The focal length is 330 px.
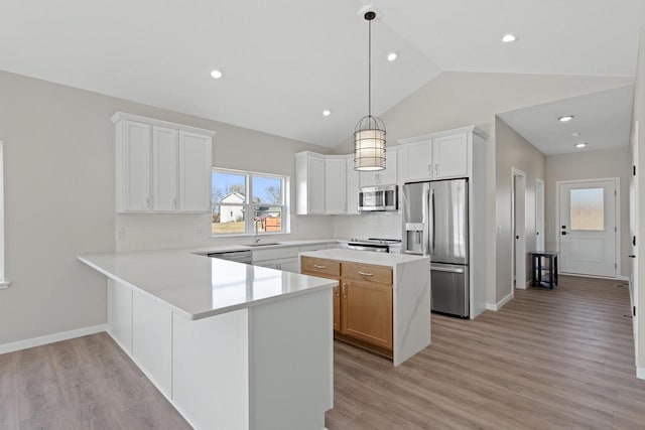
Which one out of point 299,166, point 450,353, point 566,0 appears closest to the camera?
point 566,0

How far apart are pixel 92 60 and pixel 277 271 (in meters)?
2.90

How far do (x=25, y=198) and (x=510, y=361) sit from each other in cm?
480

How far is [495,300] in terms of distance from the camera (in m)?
4.44

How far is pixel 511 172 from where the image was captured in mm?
5082

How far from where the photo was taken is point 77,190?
3494mm

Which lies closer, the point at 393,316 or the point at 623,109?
the point at 393,316

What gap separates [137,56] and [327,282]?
3.07 m

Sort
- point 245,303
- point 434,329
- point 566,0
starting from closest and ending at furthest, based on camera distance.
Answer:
point 245,303, point 566,0, point 434,329

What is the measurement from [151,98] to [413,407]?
4.17m

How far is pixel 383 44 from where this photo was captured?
3.96 meters

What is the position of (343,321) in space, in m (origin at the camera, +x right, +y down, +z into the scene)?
(0.20, 1.05, 3.20)

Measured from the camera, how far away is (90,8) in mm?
2707

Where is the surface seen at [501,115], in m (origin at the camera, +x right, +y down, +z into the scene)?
(2.45, -1.37, 4.45)

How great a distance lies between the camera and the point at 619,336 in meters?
3.42

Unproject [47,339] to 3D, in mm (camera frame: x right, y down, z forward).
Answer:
(-2808, 1278, 3326)

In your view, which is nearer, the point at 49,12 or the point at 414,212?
the point at 49,12

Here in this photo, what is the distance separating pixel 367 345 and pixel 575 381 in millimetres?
1629

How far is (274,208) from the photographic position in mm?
5574

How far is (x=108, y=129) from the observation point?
12.1 feet

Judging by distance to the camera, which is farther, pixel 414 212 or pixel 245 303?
pixel 414 212

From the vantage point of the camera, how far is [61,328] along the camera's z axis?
342cm

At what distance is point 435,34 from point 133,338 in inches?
169
